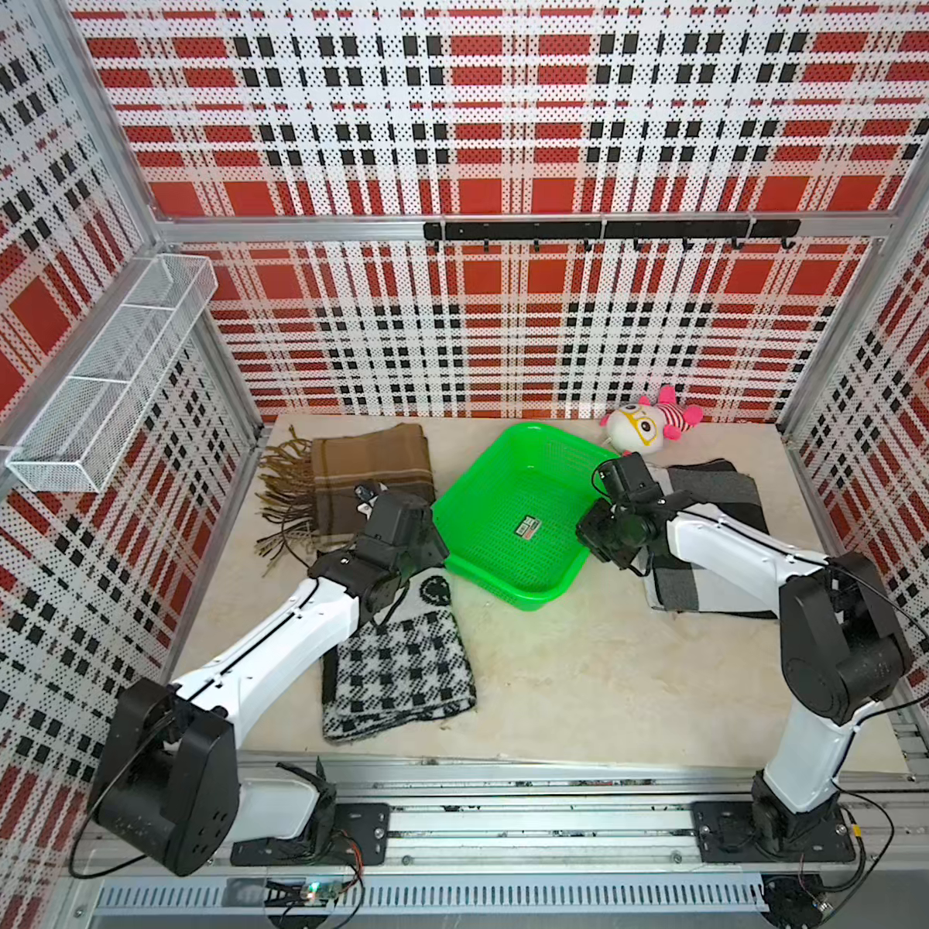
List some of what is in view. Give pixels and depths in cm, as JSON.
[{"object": "white wire mesh shelf", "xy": [73, 444], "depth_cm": 69.5}, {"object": "black hook rail", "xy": [535, 231], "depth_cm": 89.4}]
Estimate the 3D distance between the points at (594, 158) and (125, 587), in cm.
96.3
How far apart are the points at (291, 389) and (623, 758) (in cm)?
95.5
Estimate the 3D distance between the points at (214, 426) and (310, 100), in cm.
63.3
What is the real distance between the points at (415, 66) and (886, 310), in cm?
85.4
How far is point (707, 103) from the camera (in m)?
0.796
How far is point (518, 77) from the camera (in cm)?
76.8
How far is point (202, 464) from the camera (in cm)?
109.3
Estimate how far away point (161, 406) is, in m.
0.962
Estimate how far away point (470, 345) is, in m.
1.139
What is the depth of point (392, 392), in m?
1.242
